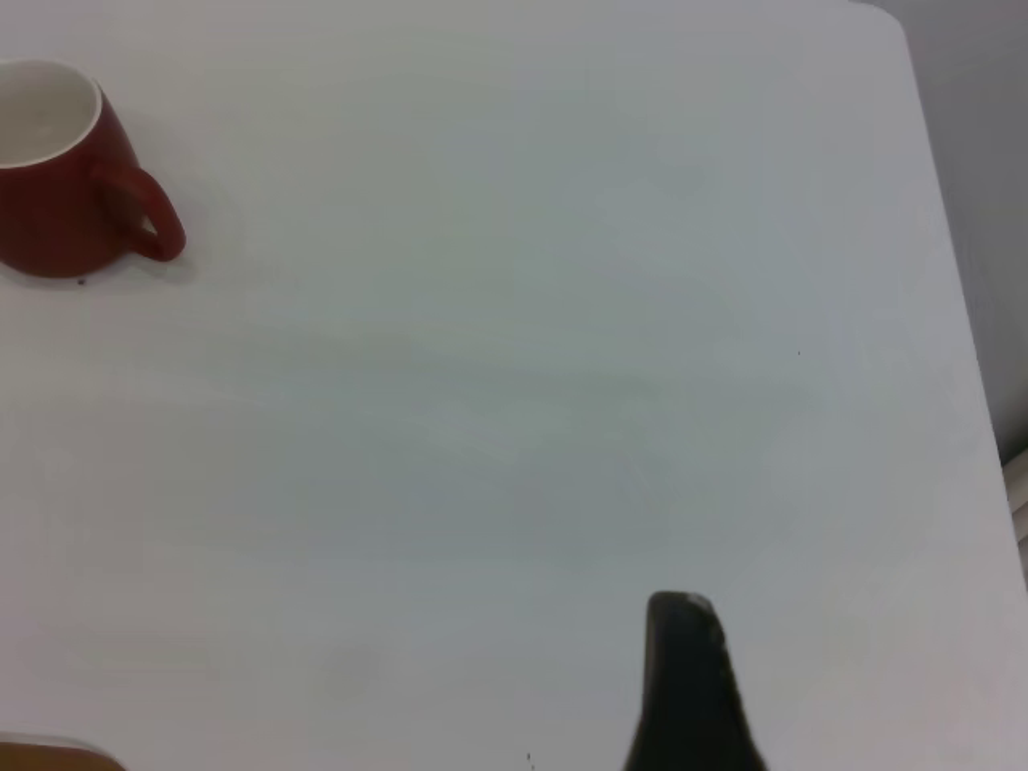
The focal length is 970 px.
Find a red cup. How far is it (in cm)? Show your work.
Location: (66, 177)
Edge pixels: (93, 79), (93, 272)
Span in pixels = 272 - 79 = 193 px
Real span: about 10.4 cm
Depth = focal length * real span / span in pixels = 970 * 10.4 / 193 = 52.3 cm
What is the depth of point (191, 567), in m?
0.473
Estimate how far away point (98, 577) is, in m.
0.468
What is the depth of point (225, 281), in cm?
56.0
